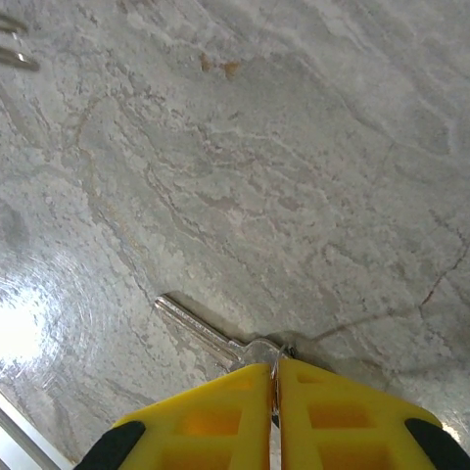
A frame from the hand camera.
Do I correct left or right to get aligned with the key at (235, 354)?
For alignment with the key at (235, 354), the direction of travel is left.
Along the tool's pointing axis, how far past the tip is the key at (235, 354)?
Counting only the direction the gripper points, the key at (235, 354) is ahead of the jaw tips by 0.8in.
